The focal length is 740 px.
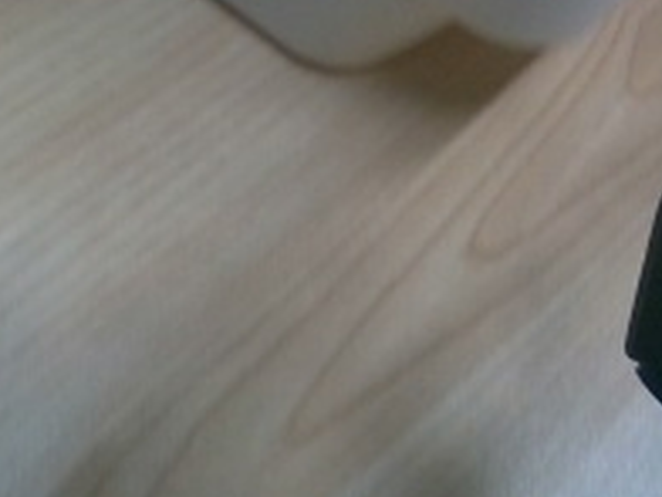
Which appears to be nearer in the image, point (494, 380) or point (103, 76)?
point (494, 380)

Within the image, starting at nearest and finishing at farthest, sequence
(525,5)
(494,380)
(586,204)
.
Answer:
(525,5) < (494,380) < (586,204)

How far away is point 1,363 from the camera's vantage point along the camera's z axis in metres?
0.123

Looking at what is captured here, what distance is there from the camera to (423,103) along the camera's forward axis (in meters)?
0.163

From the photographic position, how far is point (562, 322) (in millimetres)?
141

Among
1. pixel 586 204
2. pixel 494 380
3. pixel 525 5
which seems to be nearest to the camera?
pixel 525 5

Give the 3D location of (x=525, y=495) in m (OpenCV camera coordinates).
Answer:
(0.030, 0.039, 0.125)

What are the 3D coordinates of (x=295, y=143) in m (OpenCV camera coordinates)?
(-0.008, -0.022, 0.154)

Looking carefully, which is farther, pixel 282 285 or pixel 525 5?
pixel 282 285

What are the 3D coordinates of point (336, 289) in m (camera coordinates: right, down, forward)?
(0.000, 0.007, 0.139)

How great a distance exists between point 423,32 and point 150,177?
61 millimetres

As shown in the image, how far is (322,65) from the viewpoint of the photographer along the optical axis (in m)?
0.165

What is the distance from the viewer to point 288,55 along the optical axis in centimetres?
16.6

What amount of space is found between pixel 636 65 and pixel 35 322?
0.466ft

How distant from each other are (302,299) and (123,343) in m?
0.033

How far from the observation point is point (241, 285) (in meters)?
0.137

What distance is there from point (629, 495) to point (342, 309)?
2.11 inches

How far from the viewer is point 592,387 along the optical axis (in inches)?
5.35

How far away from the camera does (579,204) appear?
15.5 centimetres

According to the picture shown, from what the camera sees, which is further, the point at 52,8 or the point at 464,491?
the point at 52,8

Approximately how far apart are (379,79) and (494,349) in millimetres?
65

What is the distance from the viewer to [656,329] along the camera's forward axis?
8.7 cm

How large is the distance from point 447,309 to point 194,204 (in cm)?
5.2
